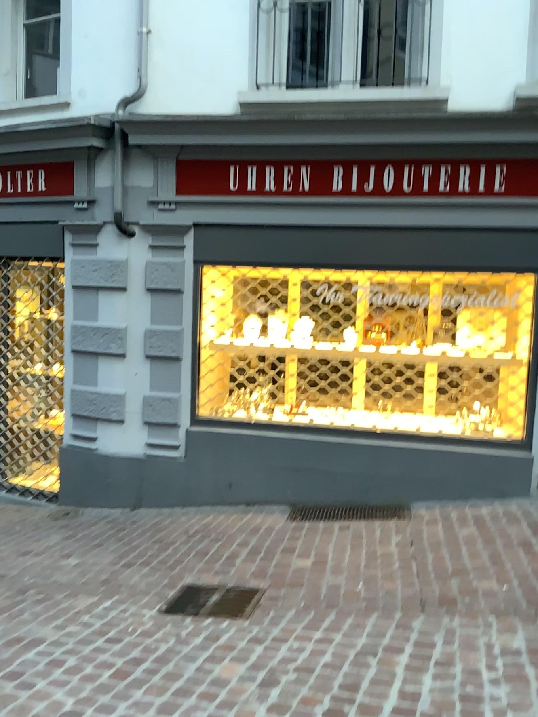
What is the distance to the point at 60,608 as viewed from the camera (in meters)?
3.47

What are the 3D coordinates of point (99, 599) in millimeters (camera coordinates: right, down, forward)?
(-927, 1312, 3565)

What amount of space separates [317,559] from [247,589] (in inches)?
20.9

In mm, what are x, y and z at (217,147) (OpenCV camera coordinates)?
(-386, -1586, 4818)

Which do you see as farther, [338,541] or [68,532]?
[68,532]

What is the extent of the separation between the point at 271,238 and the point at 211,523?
2.18 metres

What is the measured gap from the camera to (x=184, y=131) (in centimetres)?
482

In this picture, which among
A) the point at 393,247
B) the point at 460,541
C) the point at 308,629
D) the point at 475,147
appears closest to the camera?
the point at 308,629

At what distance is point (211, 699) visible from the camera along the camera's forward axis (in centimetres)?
247

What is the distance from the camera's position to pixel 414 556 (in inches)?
150

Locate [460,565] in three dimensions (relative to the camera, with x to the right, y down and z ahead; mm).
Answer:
(1086, 1176, 3690)

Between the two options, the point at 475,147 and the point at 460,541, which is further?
the point at 475,147

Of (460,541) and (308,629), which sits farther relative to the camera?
(460,541)

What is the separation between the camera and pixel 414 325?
4851 millimetres

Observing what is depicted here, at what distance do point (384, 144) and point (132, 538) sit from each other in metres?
3.26

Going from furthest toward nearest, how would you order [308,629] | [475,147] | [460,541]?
[475,147] → [460,541] → [308,629]

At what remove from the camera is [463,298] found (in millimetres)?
4778

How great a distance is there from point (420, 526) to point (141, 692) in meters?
2.24

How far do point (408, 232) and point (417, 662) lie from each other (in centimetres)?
304

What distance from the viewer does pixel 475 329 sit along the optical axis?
15.7 ft

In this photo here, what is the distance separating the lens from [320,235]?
4.89 m

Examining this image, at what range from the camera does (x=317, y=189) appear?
15.8 ft

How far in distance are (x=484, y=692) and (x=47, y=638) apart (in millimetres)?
1985
